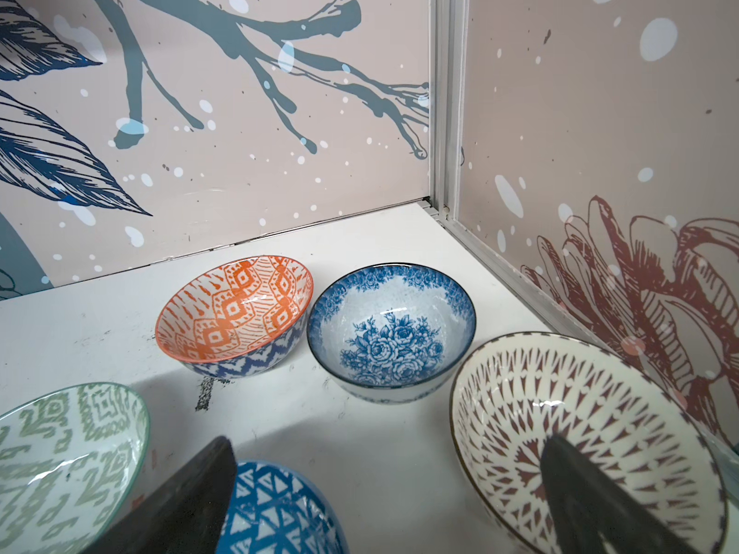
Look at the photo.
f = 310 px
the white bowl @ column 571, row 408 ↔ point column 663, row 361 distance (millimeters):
140
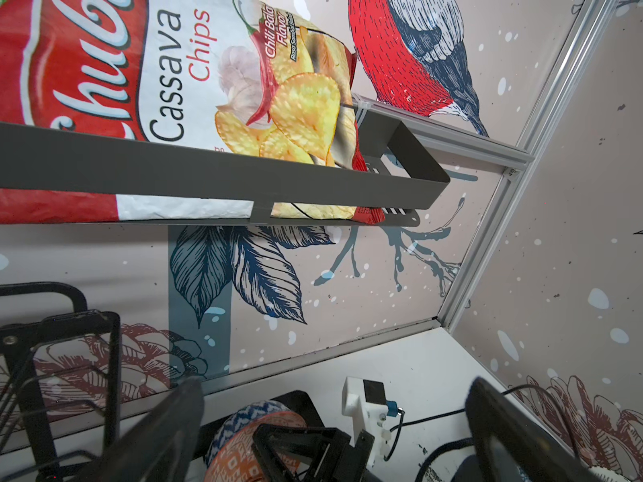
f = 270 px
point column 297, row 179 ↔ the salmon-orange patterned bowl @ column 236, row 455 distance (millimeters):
256
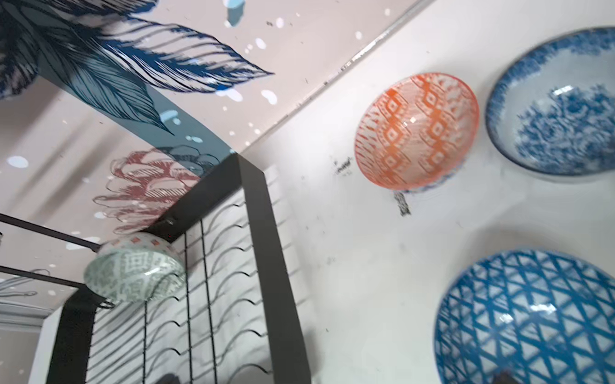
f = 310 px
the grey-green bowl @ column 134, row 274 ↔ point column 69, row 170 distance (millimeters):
205
